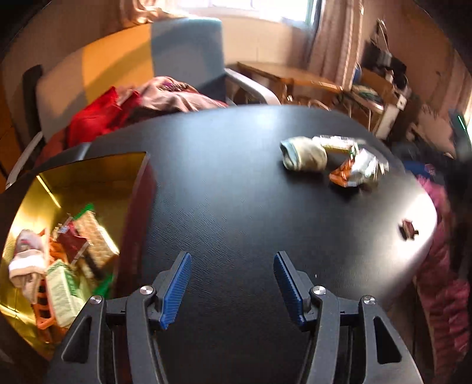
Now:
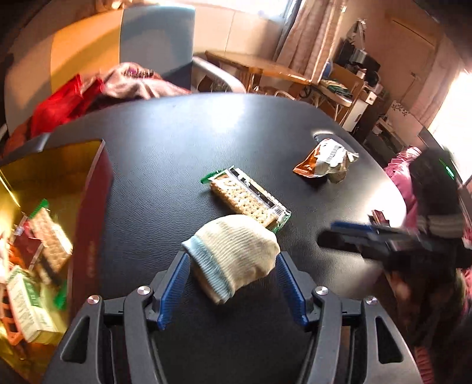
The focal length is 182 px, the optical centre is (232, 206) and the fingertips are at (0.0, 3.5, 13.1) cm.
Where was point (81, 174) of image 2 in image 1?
[126, 182]
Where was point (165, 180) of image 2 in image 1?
[206, 190]
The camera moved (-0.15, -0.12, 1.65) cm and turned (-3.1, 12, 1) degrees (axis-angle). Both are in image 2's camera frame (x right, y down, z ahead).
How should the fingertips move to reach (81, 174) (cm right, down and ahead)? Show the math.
Same point in image 1: (126, 182)
Lens distortion: too large to triangulate
Depth by eye ≈ 18.7 cm
Right of the camera ≈ -21.3 cm
Down from the camera ≈ -4.5 cm
Offset = (right, down, depth) - fingertips = (-21.3, -4.5, 18.7) - (0.0, 3.5, 13.1) = (-21.3, -8.0, 5.6) cm
If I closed now, would that point be between the fingertips? no
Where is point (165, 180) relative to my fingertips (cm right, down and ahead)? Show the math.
Same point in image 1: (206, 190)
Lens distortion: small
With the camera's turn undone = (206, 190) rotated by (3.1, -12, -1) degrees = (165, 180)
Parallax in x = 165 - 165 = 0 px, too small to triangulate
Depth by eye ≈ 22.1 cm
Right of the camera ≈ -8.6 cm
Down from the camera ≈ -3.2 cm
Offset = (right, down, depth) - fingertips = (-8.6, -3.2, 22.1) - (0.0, 3.5, 13.1) = (-8.6, -6.7, 9.0) cm
If I closed now, would that point be between the fingertips? no
